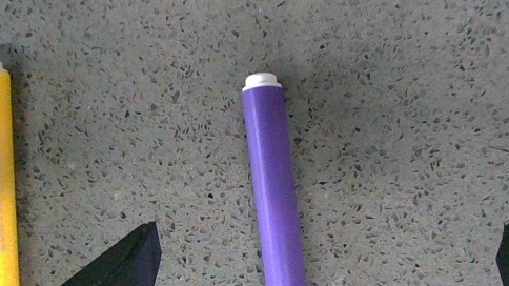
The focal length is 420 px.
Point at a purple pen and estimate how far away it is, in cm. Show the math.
Position in the image: (261, 94)
Edges: (260, 239), (300, 234)
Span in pixels = √((300 - 260)² + (239 - 234)²) = 40 px
Actual span ≈ 1.5 cm
Distance = focal length × actual span / span in pixels = 420 × 1.5 / 40 = 15.8 cm
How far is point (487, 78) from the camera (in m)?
0.162
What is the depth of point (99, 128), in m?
0.167
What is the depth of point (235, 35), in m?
0.167
